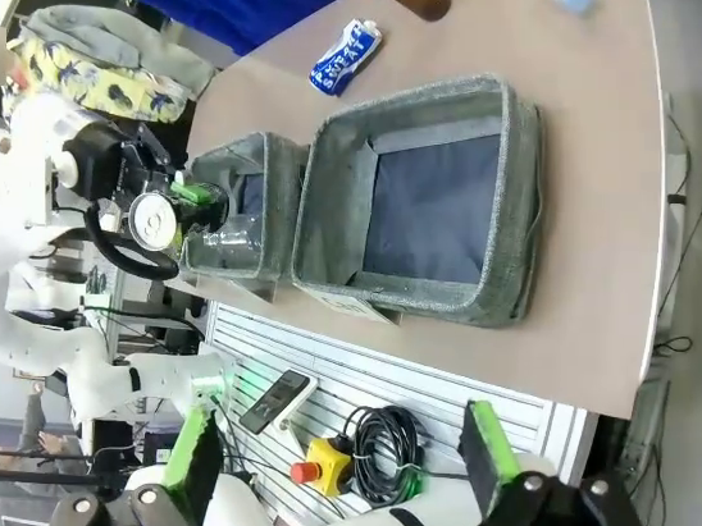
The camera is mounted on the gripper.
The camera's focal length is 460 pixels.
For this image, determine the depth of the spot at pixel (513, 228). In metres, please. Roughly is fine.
That's 0.38 m.
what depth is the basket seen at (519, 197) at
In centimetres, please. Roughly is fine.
Depth: 39 cm.
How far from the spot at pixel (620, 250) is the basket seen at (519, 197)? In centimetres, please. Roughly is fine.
About 10 cm, straight-line.
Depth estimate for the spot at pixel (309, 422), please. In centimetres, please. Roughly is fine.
Around 85 cm.
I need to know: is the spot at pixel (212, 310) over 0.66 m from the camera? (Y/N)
Y
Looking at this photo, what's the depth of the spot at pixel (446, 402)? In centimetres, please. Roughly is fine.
About 63 cm from the camera.
